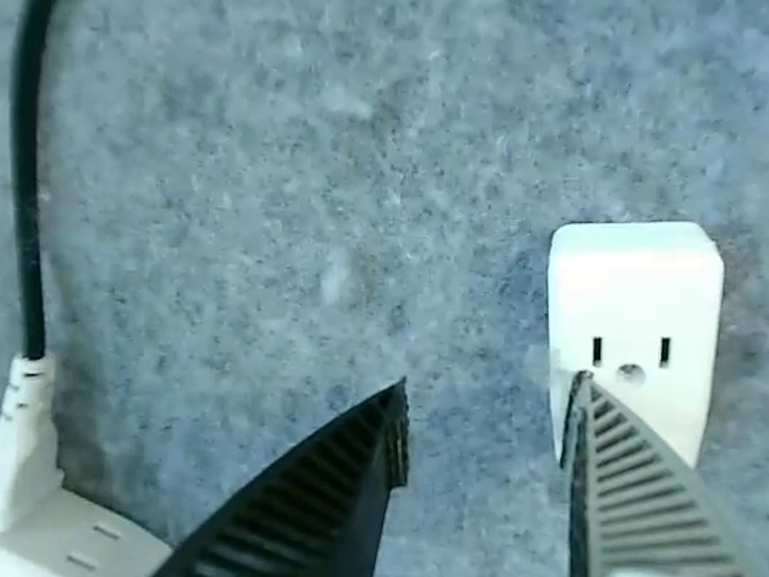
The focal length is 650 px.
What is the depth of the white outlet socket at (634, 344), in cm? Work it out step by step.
True size ≈ 3.3 cm
Opposite edges: (549, 344), (716, 344)
Apparent size = 716 - 549 = 167 px
Depth = focal length * true size / apparent size = 650 * 3.3 / 167 = 12.8 cm
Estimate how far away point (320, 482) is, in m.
0.103
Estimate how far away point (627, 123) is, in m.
0.124
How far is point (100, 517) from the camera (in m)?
0.167
